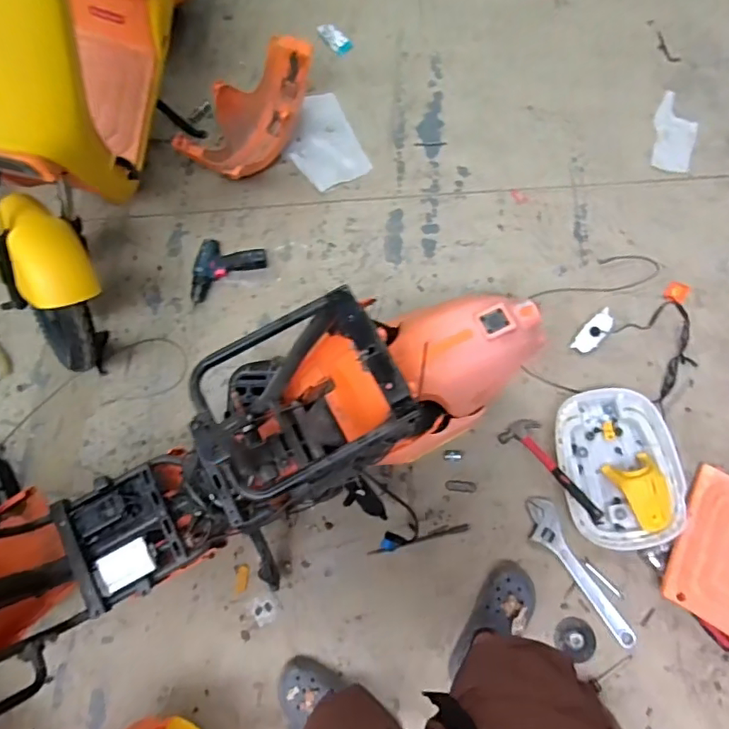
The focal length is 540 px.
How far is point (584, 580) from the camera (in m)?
1.175
